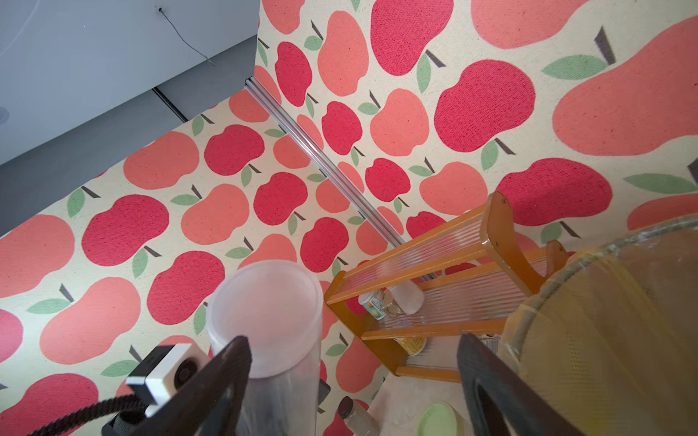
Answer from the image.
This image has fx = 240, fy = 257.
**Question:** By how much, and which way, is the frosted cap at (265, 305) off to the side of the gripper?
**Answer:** left 4.1 centimeters

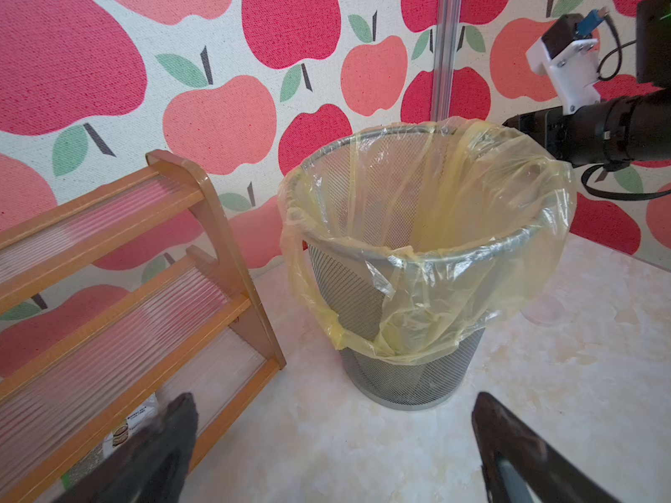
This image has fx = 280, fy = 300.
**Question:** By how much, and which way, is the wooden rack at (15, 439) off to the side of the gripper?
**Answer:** left 28.2 centimeters

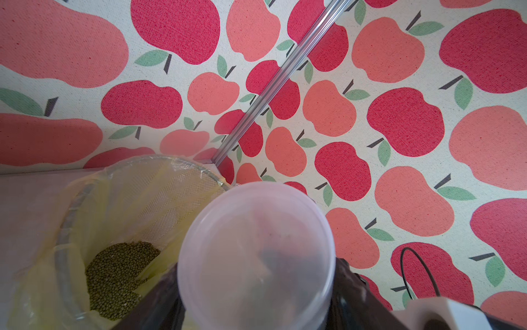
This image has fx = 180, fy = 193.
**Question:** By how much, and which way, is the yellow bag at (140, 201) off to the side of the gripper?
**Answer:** left 19.9 centimeters

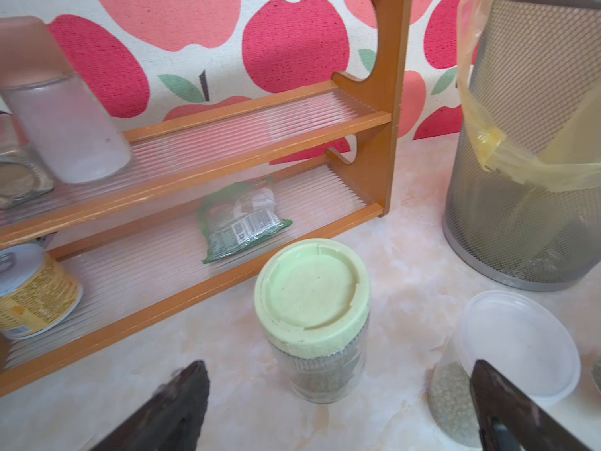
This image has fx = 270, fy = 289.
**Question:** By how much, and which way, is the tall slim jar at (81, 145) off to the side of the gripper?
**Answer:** left 22.6 centimeters

